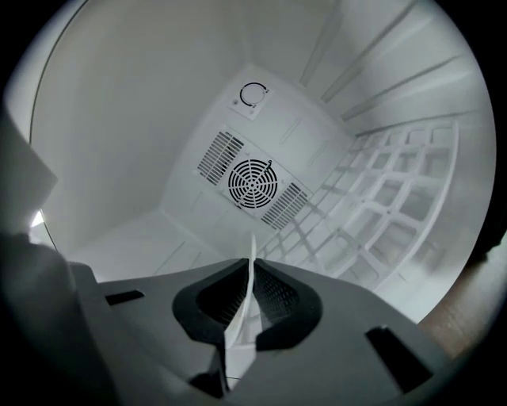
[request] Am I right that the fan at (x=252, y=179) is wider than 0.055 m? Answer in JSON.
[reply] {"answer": true}
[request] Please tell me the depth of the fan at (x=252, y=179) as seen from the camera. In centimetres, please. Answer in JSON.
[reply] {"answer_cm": 19.9}
